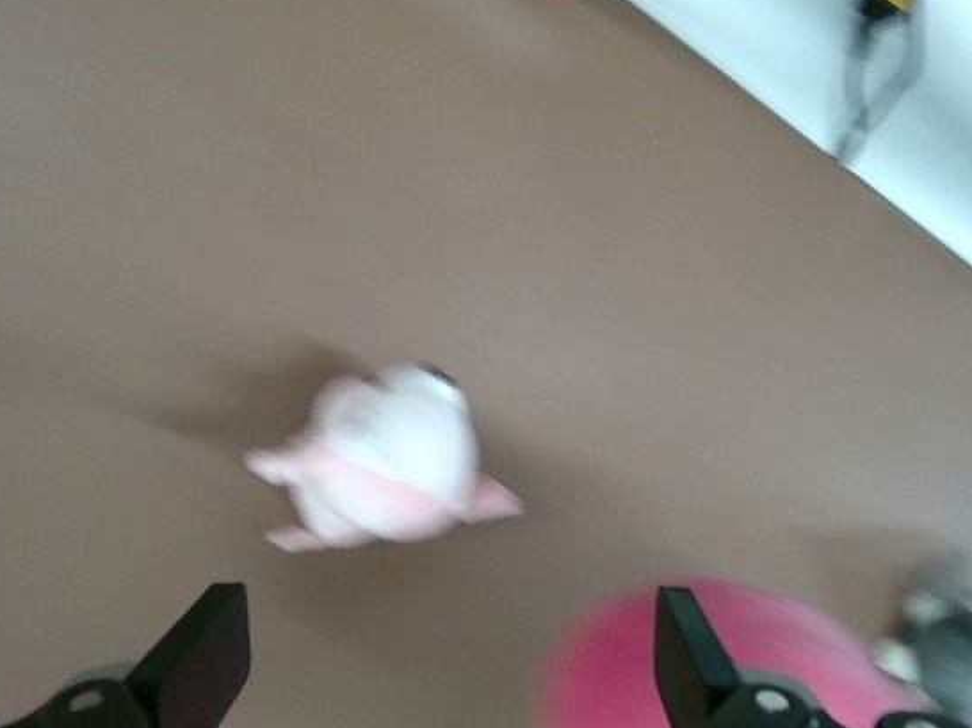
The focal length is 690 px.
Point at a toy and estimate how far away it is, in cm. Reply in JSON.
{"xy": [380, 465], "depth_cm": 40.6}
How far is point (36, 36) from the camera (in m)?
0.450
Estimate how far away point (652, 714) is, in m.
0.240
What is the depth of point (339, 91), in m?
0.525
